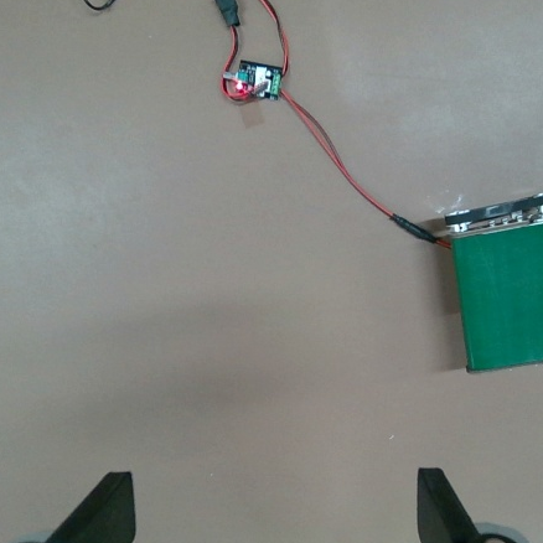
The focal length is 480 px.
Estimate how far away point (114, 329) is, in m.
0.615
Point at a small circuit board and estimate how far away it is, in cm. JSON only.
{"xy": [257, 77], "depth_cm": 53.2}
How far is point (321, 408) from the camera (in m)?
0.623
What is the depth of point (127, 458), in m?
0.654
